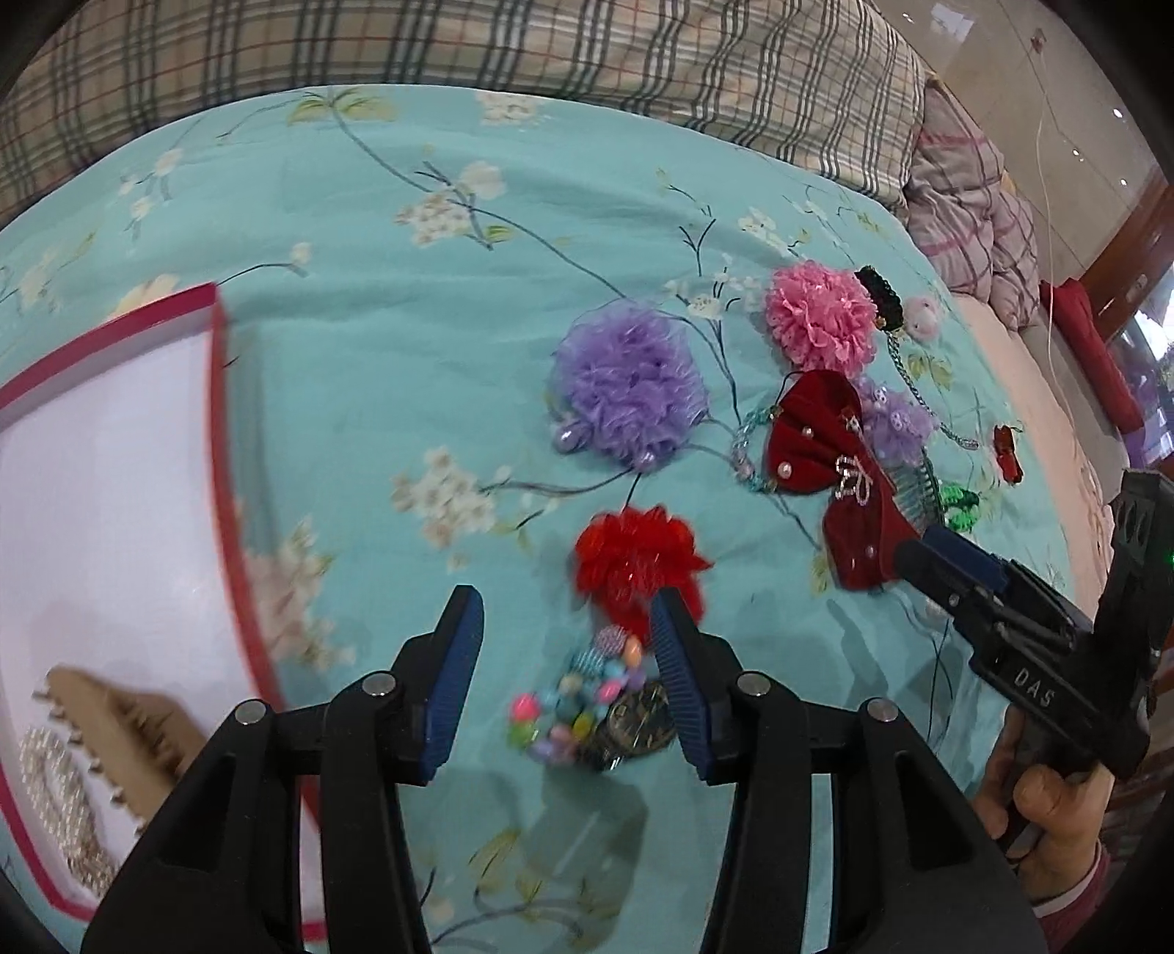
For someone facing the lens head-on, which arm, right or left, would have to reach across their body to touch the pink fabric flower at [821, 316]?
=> Right.
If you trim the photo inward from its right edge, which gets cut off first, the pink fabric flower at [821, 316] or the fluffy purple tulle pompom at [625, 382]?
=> The pink fabric flower.
